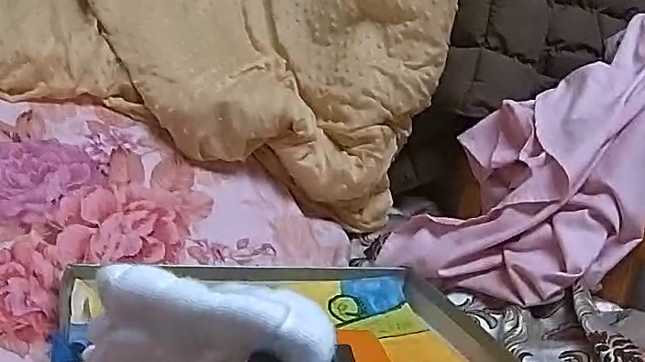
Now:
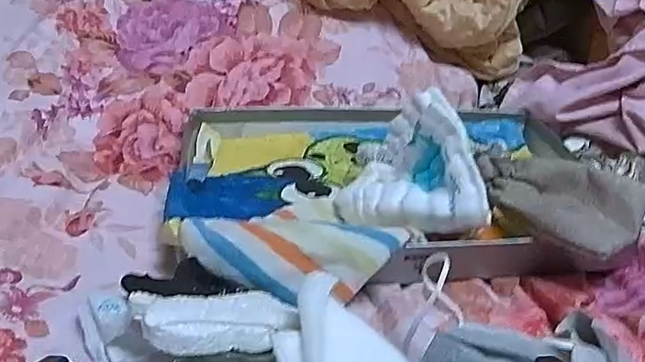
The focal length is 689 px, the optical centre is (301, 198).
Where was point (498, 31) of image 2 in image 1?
[371, 184]
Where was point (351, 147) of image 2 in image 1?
hidden
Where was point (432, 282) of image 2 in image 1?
out of view
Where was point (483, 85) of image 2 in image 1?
[353, 239]
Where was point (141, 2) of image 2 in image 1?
[11, 142]
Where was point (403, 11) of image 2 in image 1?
[275, 163]
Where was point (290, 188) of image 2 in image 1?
hidden
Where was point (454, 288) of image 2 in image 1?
out of view
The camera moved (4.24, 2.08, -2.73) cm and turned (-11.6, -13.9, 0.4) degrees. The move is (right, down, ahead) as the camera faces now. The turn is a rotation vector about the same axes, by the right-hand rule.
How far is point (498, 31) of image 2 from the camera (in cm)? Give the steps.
Match in image 1: (371, 184)
Lens distortion: too large to triangulate
Estimated depth ≈ 80.1 cm
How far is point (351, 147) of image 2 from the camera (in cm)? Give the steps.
Match in image 1: hidden, so can't triangulate
Estimated depth ≈ 66.2 cm
